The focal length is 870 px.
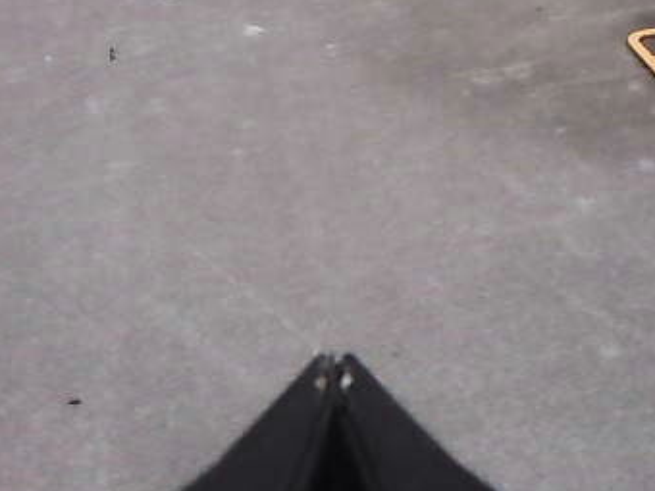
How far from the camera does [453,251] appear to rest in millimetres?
320

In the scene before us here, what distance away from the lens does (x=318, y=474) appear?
0.109m

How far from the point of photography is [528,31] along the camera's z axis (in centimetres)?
45.6

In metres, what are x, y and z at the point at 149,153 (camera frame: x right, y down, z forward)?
(-0.078, -0.041, 0.382)

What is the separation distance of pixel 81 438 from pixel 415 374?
0.102 metres

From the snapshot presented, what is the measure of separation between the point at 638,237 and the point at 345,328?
0.116 metres

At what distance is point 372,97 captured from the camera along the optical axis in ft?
1.349

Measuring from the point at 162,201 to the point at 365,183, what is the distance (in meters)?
0.082

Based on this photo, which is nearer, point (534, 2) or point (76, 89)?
point (76, 89)

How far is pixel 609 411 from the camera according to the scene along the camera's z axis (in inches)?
10.21

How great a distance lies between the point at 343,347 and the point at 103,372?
7.7 cm

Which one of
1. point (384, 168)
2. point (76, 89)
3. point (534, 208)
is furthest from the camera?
point (76, 89)

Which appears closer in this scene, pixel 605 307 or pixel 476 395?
pixel 476 395

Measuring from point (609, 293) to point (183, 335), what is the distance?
14.4 cm

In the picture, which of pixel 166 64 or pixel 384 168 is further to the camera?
pixel 166 64

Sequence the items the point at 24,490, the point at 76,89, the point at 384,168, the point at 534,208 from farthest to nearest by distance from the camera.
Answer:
the point at 76,89
the point at 384,168
the point at 534,208
the point at 24,490

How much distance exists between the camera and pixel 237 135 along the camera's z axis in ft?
1.281

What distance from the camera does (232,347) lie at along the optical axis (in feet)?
0.943

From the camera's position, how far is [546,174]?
354 mm

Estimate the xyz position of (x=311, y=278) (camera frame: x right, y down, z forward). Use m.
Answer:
(-0.006, 0.012, 0.312)

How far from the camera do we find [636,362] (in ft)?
0.896

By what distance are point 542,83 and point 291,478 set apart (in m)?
0.352

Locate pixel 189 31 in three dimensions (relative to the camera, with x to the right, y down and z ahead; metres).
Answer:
(-0.076, -0.118, 0.477)
